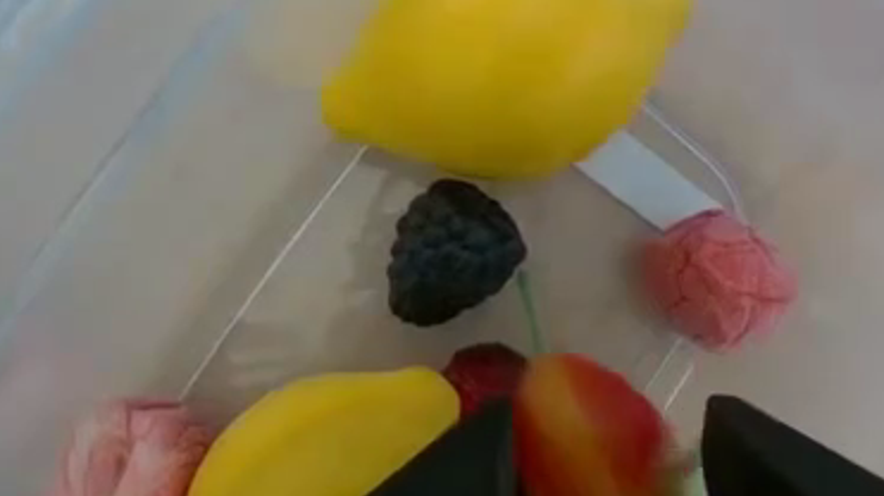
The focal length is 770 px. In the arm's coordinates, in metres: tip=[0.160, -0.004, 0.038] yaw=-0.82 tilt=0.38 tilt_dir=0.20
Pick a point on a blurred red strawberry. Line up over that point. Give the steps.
Blurred red strawberry: pixel (589, 456)
Where the gripper would land: (584, 424)
Gap right in the picture ≈ 0.001 m
Gap up in the picture ≈ -0.005 m
Picture right, in the arm's axes = (cos(yaw), sin(yaw)) = (cos(-0.82), sin(-0.82)) = (0.682, -0.731)
Picture up, in the arm's axes = (-sin(yaw), cos(yaw)) = (0.731, 0.682)
Move = gap right × picture right + gap up × picture up = 0.001 × (0.682, -0.731) + (-0.005) × (0.731, 0.682) = (-0.003, -0.004) m
New position = tip + move = (0.160, -0.004) + (-0.003, -0.004) = (0.157, -0.008) m
Distance to move = √((-0.003)² + (-0.004)²) = 0.005 m
Lined up before the move (within 0.02 m)? 0.005 < 0.02, so yes
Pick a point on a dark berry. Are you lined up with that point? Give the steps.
Dark berry: pixel (458, 251)
Where the gripper would land: (584, 424)
Gap right in the picture ≈ -0.015 m
Gap up in the picture ≈ 0.025 m
Picture right, in the arm's axes = (cos(yaw), sin(yaw)) = (cos(-0.82), sin(-0.82)) = (0.682, -0.731)
Picture up, in the arm's axes = (-sin(yaw), cos(yaw)) = (0.731, 0.682)
Move = gap right × picture right + gap up × picture up = -0.015 × (0.682, -0.731) + 0.025 × (0.731, 0.682) = (0.008, 0.028) m
New position = tip + move = (0.160, -0.004) + (0.008, 0.028) = (0.168, 0.024) m
Distance to move = √(0.008² + 0.028²) = 0.029 m
Lined up (within 0.02 m)? 0.029 ≥ 0.02, so no
